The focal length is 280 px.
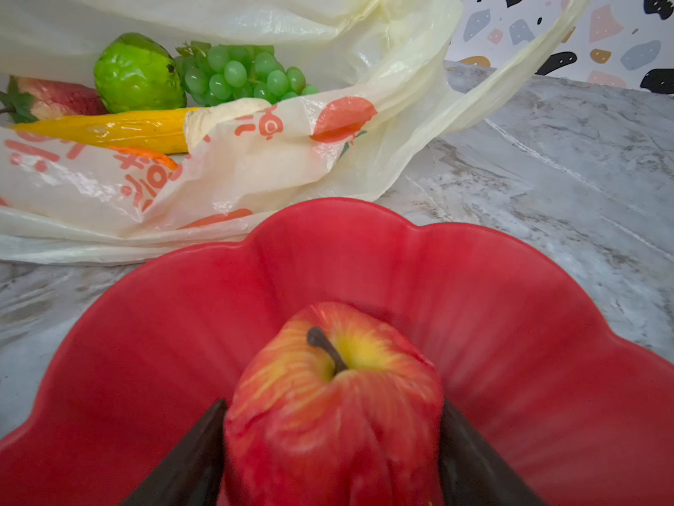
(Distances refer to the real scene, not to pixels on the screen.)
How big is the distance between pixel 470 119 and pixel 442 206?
0.253 ft

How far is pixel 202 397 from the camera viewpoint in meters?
0.129

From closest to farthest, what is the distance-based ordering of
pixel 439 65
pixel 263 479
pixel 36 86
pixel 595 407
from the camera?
pixel 263 479
pixel 595 407
pixel 439 65
pixel 36 86

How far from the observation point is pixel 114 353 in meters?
0.110

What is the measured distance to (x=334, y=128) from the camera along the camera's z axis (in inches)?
6.29

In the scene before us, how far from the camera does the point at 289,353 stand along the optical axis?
0.272ft

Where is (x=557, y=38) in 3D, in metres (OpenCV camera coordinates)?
(0.105, -0.095, 0.136)

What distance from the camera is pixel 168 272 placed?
0.397ft

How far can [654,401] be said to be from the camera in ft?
0.355

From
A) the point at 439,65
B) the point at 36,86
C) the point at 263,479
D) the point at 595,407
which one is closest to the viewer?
the point at 263,479

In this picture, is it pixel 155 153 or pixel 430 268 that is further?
pixel 155 153

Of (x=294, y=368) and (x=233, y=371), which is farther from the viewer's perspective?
(x=233, y=371)

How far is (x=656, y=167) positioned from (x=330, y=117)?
1.109 ft

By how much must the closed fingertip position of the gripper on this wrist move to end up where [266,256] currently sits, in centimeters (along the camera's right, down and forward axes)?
(-3.4, -4.9, 4.4)

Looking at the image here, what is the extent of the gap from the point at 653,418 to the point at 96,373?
209mm

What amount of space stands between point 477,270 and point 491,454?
0.289 feet

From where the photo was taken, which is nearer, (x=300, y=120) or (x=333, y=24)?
(x=300, y=120)

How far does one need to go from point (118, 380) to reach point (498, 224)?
9.77 inches

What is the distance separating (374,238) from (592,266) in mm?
173

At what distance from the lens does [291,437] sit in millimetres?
66

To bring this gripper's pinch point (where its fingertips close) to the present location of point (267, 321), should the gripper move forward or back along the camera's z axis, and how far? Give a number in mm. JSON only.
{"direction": "forward", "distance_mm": 48}

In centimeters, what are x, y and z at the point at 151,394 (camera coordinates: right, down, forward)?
(-7.7, 5.5, 11.6)

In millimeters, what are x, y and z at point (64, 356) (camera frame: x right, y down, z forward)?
(-98, 35, 100)

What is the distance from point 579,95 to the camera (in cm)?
36.7

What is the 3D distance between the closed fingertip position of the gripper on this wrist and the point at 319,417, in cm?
3.1

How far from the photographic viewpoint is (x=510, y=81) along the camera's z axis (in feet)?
0.487

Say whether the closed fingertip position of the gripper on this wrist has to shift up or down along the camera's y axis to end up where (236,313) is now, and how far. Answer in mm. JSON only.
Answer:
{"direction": "up", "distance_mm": 23}
